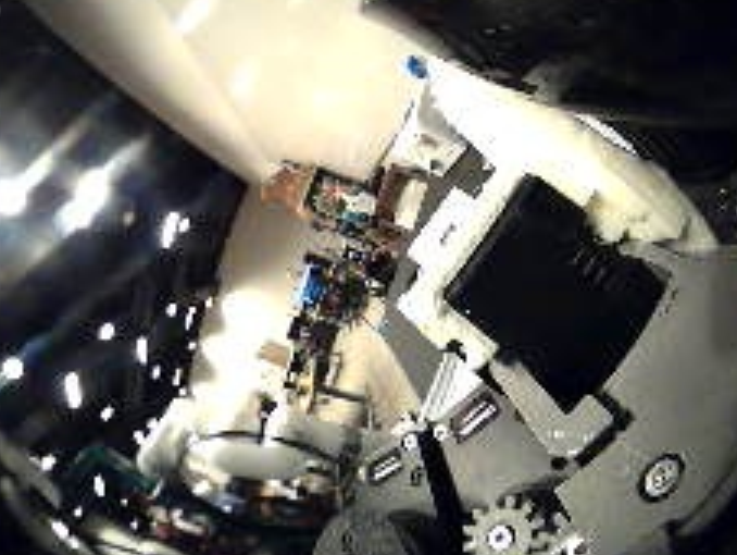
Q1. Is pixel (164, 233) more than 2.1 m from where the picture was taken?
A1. yes

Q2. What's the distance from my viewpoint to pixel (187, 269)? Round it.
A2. 4.6 m

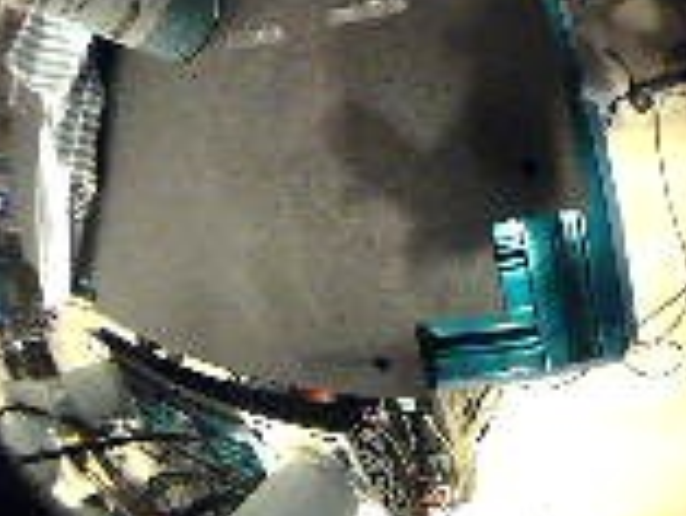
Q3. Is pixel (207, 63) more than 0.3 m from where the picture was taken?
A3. no

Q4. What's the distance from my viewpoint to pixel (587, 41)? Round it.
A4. 0.6 m

